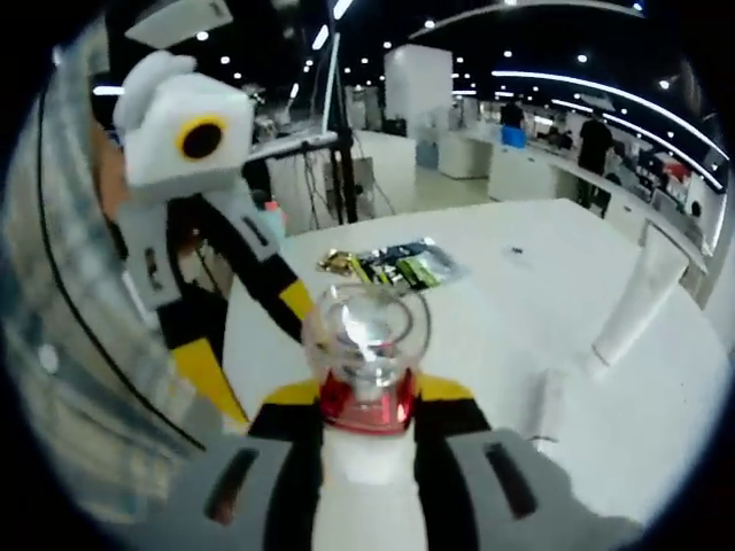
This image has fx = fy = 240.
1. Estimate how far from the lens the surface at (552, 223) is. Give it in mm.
Roughly 511 millimeters
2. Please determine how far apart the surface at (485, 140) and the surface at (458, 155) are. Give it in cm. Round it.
Roughly 64 centimeters
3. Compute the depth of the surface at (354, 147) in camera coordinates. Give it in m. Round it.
Roughly 1.68 meters
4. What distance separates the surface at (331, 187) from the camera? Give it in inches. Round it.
Roughly 71 inches
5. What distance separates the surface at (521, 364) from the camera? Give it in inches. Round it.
Roughly 8 inches
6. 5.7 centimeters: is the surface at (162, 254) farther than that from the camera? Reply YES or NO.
YES
